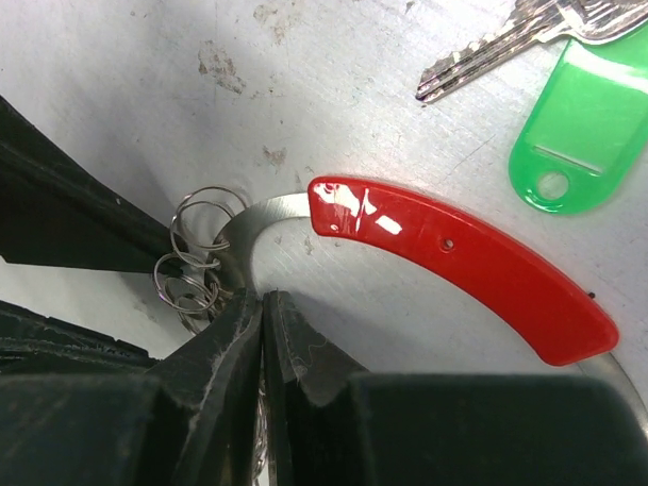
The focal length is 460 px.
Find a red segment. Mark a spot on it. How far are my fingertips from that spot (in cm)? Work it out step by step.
Where the fingertips would meet: at (261, 299), depth ≈ 14.9 cm
Red segment: at (376, 214), depth ≈ 12.7 cm
Ahead = object depth - fingertip depth = 12.7 - 14.9 = -2.2 cm
Right of the fingertips ≈ 3.2 cm
Down from the fingertips ≈ -2.6 cm
Straight-line distance = √(ahead² + right² + down²) = √((-2.2)² + 3.2² + (-2.6)²) = 4.7 cm
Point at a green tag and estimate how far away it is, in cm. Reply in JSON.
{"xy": [614, 83], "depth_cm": 9.3}
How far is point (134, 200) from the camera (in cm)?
18.1
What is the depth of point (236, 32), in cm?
14.3
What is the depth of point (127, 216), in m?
0.147
